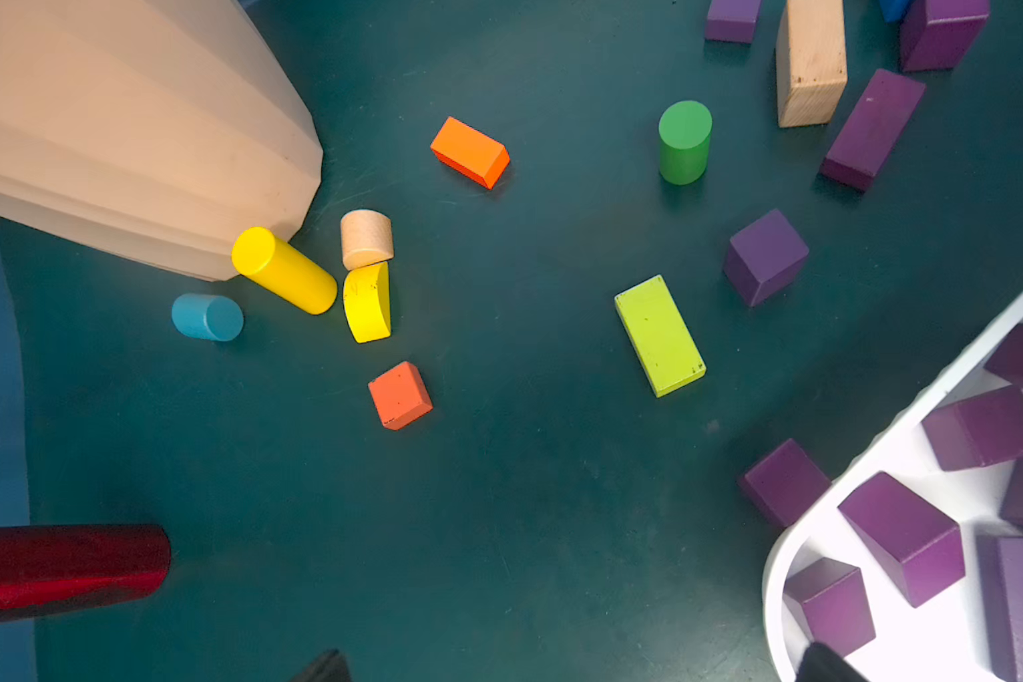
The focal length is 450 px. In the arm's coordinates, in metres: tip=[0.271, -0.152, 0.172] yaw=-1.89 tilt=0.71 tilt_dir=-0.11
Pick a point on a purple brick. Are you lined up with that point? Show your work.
Purple brick: at (911, 537)
Where the gripper would land, going straight down: (621, 567)
Gap right in the image ≈ 0.133 m
Gap up in the image ≈ 0.018 m
Image right, in the arm's axes = (cos(yaw), sin(yaw)) = (cos(-1.89), sin(-1.89)) = (-0.314, -0.949)
Image up, in the arm's axes = (-sin(yaw), cos(yaw)) = (0.949, -0.314)
Move = gap right * image right + gap up * image up = 0.133 * (-0.314, -0.949) + 0.018 * (0.949, -0.314) = (-0.025, -0.132) m
New position = tip + move = (0.271, -0.152) + (-0.025, -0.132) = (0.246, -0.284) m
Length of the move = sqrt((-0.025)^2 + (-0.132)^2) = 0.134 m
Lined up (within 0.02 m)? 0.134 >= 0.02, so no
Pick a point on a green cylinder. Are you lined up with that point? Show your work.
Green cylinder: at (684, 122)
Where the gripper would land, going straight down: (621, 567)
Gap right in the image ≈ 0.044 m
Gap up in the image ≈ 0.229 m
Image right, in the arm's axes = (cos(yaw), sin(yaw)) = (cos(-1.89), sin(-1.89)) = (-0.314, -0.949)
Image up, in the arm's axes = (-sin(yaw), cos(yaw)) = (0.949, -0.314)
Move = gap right * image right + gap up * image up = 0.044 * (-0.314, -0.949) + 0.229 * (0.949, -0.314) = (0.204, -0.114) m
New position = tip + move = (0.271, -0.152) + (0.204, -0.114) = (0.475, -0.266) m
Length of the move = sqrt(0.204^2 + (-0.114)^2) = 0.234 m
Lined up (within 0.02 m)? 0.234 >= 0.02, so no
